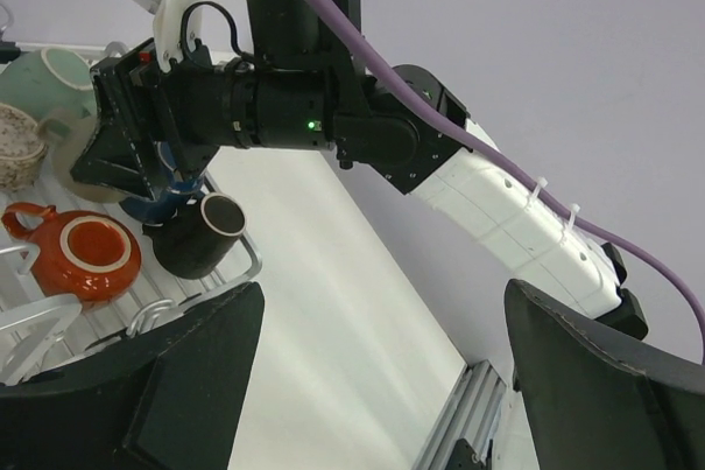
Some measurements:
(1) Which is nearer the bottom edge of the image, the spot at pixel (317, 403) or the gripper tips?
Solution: the spot at pixel (317, 403)
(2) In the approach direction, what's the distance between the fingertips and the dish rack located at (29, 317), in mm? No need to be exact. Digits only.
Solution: 7
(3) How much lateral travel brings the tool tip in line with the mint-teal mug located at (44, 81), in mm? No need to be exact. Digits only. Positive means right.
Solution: -300
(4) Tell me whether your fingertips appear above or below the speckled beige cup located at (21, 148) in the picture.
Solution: below
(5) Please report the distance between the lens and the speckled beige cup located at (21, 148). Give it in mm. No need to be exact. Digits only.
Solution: 372
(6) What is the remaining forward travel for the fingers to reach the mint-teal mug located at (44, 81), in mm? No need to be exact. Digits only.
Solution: 276
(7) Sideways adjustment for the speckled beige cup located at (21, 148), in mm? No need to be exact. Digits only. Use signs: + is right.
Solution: -298
